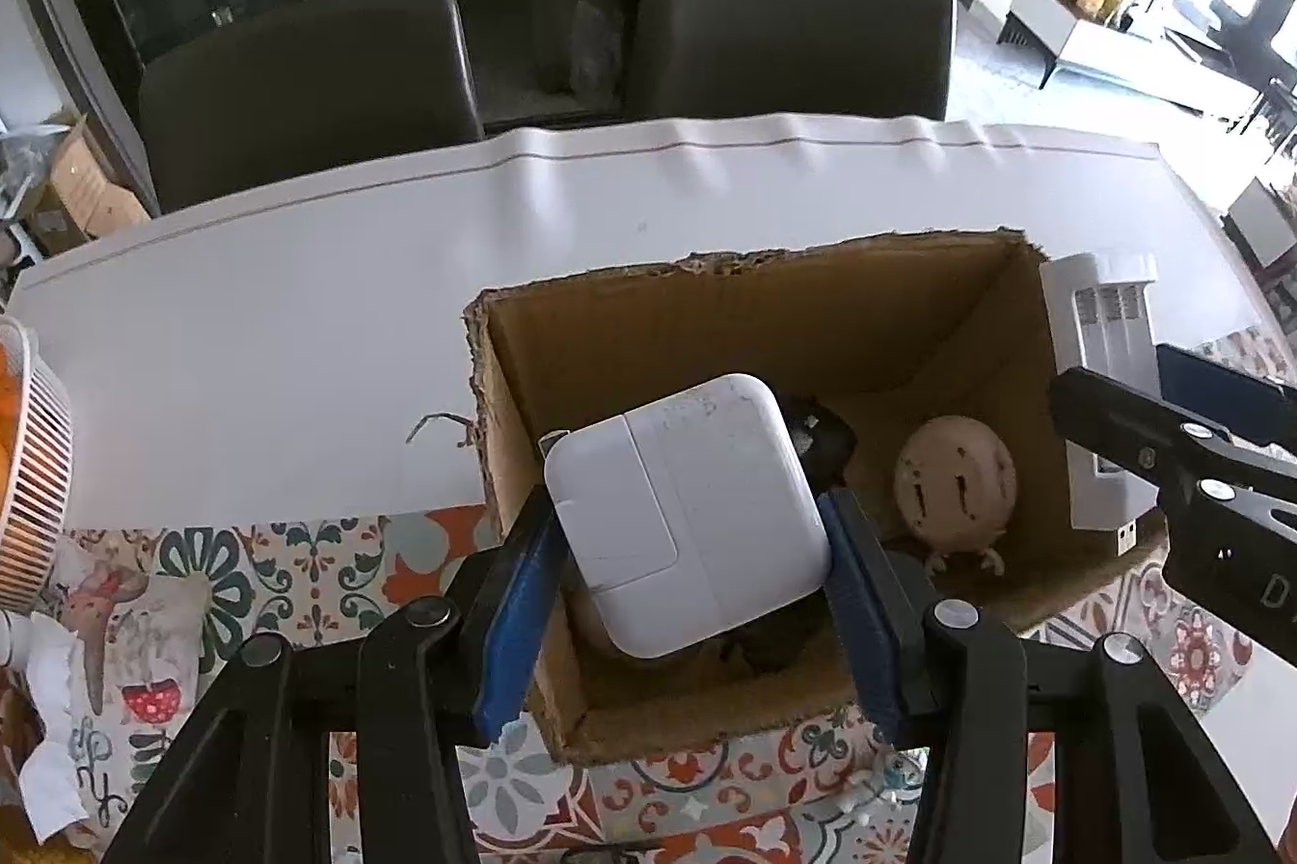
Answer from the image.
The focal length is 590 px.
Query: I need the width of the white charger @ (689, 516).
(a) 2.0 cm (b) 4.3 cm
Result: (b)
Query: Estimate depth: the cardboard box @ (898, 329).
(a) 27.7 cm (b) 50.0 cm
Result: (a)
